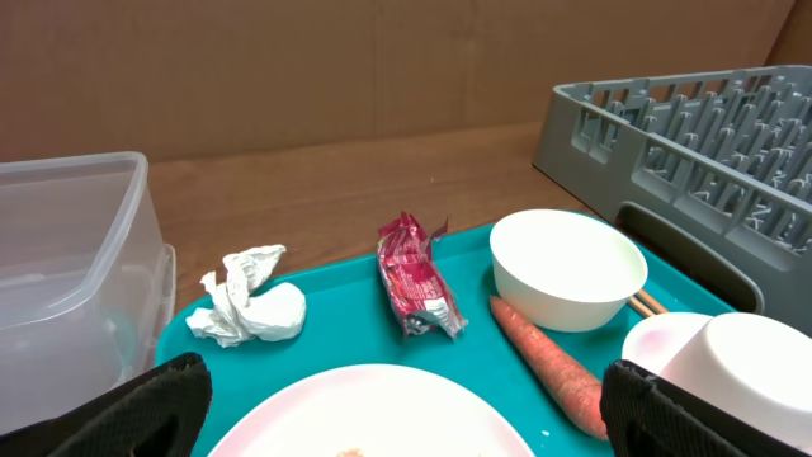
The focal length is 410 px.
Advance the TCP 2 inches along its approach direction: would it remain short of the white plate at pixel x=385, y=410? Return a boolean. True
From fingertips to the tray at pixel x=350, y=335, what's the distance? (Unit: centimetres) Something like 22.5 centimetres.
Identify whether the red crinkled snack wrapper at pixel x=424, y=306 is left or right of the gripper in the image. Going by the photo, right.
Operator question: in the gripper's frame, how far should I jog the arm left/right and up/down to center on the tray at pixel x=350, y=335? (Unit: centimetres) Aligning the claw with the tray at pixel x=350, y=335 in the tool frame takes 4.2 centimetres to the left and 13.7 centimetres down.
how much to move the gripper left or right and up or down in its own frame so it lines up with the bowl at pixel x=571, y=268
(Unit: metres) To center the bowl at pixel x=571, y=268 on the tool axis, the gripper moves 0.140 metres to the right and 0.111 metres down.
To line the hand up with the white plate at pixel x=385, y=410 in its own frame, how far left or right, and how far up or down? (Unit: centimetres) It's 1.3 centimetres to the left and 13.7 centimetres down in the gripper's frame.
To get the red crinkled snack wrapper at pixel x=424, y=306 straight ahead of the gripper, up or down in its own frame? It's down.
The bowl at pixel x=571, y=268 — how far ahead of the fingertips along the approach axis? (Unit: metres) 0.229 metres.
